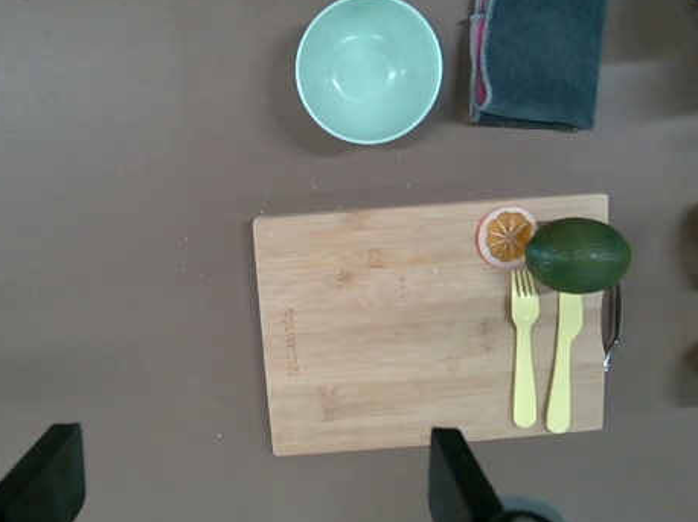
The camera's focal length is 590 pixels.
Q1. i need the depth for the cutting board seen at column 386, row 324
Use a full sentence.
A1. In camera coordinates, the cutting board seen at column 386, row 324 has a depth of 56.1 cm.

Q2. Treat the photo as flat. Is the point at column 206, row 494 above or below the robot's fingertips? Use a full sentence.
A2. The point at column 206, row 494 appears below the robot's fingertips in the photo.

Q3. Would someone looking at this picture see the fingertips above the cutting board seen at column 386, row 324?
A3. No.

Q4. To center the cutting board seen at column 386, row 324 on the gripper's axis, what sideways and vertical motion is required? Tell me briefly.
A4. The gripper should go 9.6 cm right and 7.8 cm down.

